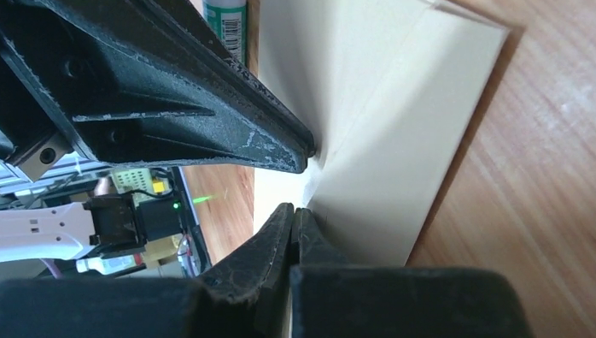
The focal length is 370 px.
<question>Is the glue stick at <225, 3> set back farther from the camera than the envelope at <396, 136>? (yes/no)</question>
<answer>Yes</answer>
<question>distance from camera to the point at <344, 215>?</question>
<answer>Approx. 12cm</answer>
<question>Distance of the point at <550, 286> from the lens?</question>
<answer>Approx. 6cm</answer>
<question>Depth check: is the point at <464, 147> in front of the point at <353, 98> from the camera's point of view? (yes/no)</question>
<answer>Yes</answer>
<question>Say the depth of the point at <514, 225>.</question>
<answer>Approx. 7cm</answer>
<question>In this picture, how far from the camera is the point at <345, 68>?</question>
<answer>Approx. 11cm</answer>
